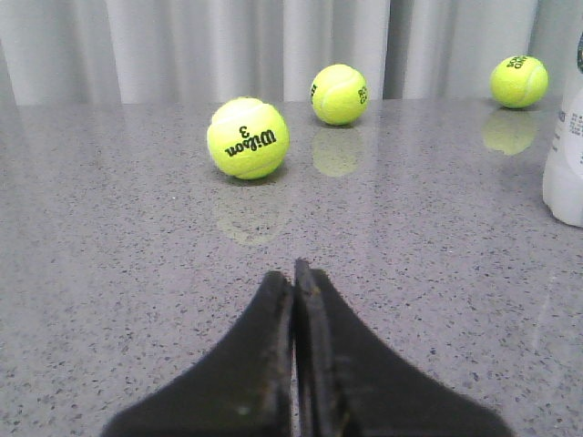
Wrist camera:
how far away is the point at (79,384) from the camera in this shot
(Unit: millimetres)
189 mm
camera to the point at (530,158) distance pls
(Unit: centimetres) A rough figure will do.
42 cm
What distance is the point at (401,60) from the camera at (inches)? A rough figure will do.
26 in
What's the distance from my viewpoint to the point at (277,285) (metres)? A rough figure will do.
0.11 m
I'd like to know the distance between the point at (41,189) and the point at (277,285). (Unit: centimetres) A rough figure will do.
33 cm
